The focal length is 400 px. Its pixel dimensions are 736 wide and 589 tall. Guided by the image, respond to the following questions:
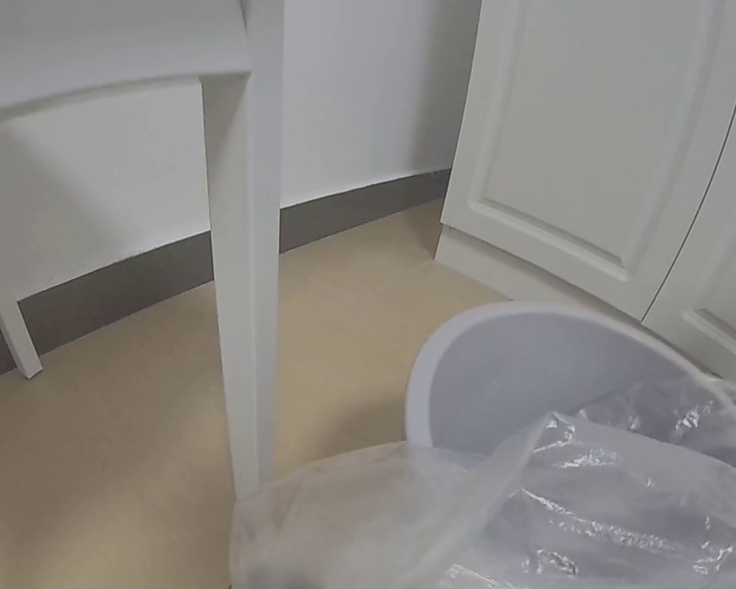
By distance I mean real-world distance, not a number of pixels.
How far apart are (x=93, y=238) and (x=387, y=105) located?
25.86 inches

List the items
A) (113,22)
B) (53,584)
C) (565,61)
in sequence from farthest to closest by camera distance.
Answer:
(565,61) → (53,584) → (113,22)

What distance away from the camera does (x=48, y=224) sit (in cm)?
40.1

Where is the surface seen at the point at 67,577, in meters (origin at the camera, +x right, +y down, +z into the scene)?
(-0.251, 0.239, 0.221)

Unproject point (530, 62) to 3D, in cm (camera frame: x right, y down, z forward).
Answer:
(26.5, -36.4, 59.5)

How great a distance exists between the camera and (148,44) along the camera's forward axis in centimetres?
9.6

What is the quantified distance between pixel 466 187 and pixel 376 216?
0.963ft

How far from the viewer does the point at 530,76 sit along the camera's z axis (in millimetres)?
605

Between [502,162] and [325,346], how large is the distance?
0.44 meters

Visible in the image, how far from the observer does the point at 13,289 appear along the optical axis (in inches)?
15.02

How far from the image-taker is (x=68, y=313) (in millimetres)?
455

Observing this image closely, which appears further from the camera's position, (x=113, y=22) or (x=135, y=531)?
(x=135, y=531)

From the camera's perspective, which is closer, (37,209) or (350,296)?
(37,209)

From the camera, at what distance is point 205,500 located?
32.4 centimetres

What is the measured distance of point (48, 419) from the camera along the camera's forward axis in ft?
1.15

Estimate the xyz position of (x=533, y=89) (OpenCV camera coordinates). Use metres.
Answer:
(0.269, -0.325, 0.610)

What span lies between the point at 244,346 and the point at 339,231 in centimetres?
71.3

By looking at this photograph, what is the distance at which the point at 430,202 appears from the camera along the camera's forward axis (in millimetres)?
1190

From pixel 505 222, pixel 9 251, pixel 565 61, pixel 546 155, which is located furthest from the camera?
pixel 505 222

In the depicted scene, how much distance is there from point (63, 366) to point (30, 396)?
0.07 metres

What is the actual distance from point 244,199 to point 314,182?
639mm

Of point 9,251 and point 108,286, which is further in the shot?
point 108,286

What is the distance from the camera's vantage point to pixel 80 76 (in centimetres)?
7.8
